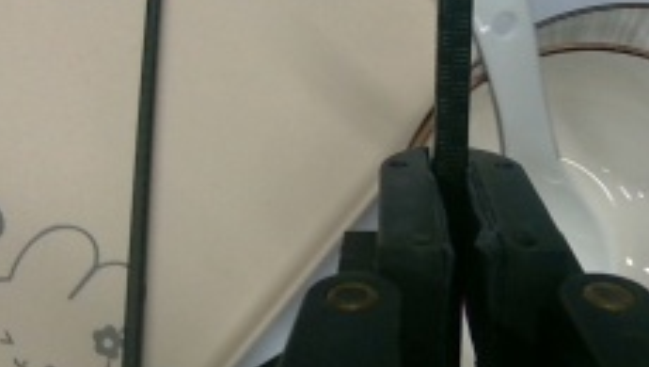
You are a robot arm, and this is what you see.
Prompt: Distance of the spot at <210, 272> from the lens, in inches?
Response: about 9.4 in

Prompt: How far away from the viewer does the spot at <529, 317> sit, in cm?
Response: about 7.2 cm

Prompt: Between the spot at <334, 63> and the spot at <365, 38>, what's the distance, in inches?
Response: about 0.6 in

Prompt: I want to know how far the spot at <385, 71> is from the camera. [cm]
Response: about 23.2 cm

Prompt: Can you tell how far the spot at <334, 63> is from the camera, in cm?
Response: about 23.4 cm

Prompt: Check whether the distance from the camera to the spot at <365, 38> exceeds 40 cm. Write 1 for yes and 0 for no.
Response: 0

